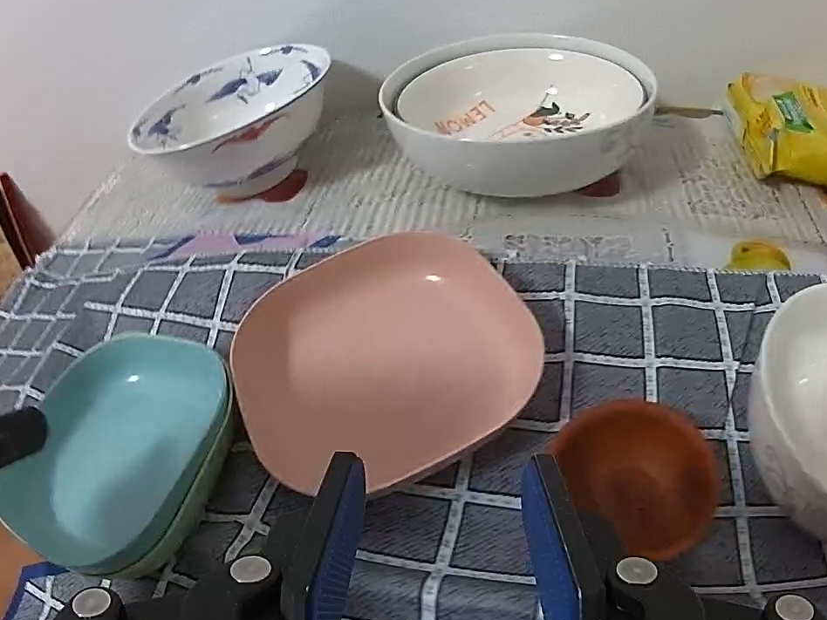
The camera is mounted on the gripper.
Query: To slide the small white bowl at (256, 94) toward the centre of the photo, which side of it should you push on, left or right?
Result: Left
Query: Which side should I shove the small brown dish at (633, 464) from, right or left, so it slides out of the frame across the closer side edge?
Result: Left
